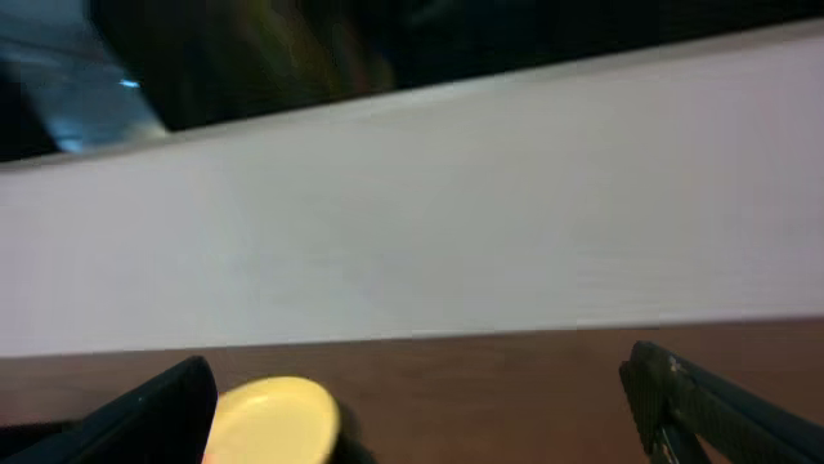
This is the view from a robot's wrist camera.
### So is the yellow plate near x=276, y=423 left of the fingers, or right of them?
left

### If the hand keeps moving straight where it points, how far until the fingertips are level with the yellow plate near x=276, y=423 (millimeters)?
259

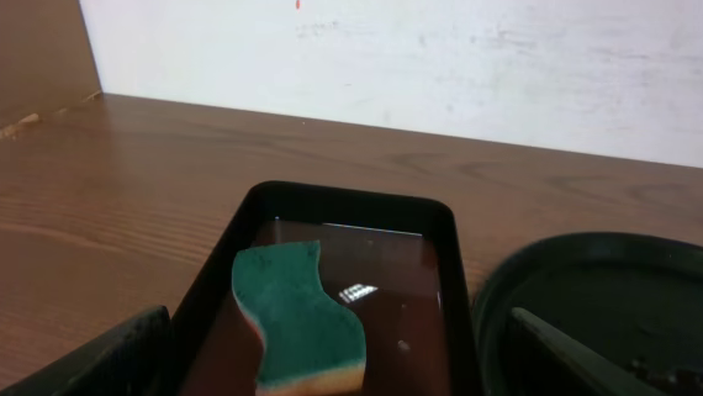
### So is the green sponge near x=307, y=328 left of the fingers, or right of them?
left

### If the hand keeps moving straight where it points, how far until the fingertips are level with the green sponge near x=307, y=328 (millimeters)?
122

